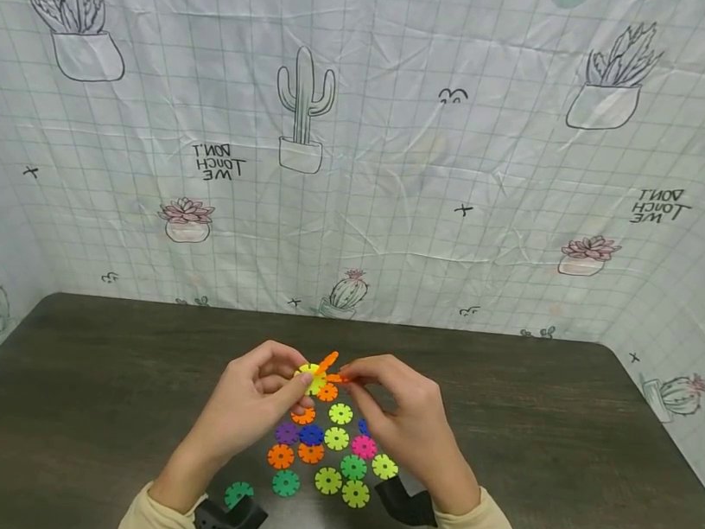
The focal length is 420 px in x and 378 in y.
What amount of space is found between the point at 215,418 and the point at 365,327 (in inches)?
16.32

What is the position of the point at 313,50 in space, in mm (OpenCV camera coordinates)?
(-44, -264, 455)

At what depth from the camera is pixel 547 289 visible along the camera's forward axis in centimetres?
70.2

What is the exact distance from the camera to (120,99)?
0.48 m

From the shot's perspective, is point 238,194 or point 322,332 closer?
point 238,194

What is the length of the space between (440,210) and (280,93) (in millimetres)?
283

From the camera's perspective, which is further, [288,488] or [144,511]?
[288,488]

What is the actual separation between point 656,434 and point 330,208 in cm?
59.4

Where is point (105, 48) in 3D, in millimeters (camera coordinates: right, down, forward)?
(-279, -271, 444)

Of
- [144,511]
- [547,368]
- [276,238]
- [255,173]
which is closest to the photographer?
[144,511]

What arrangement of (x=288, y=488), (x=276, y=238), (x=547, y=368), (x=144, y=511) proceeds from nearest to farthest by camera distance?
1. (x=144, y=511)
2. (x=288, y=488)
3. (x=276, y=238)
4. (x=547, y=368)

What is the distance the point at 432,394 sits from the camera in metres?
0.37

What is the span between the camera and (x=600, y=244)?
2.111 ft

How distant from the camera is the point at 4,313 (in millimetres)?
594

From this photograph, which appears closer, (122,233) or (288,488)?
(288,488)

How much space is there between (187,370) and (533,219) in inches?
22.04

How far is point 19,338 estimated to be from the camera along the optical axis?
608 mm

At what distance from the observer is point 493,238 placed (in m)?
0.63

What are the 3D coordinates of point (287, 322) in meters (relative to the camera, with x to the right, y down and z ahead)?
(-0.114, 0.111, 0.721)

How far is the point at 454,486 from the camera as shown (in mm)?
361

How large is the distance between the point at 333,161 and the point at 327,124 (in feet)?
0.18

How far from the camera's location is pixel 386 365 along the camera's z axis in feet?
1.25

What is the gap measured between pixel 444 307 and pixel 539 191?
0.839 ft
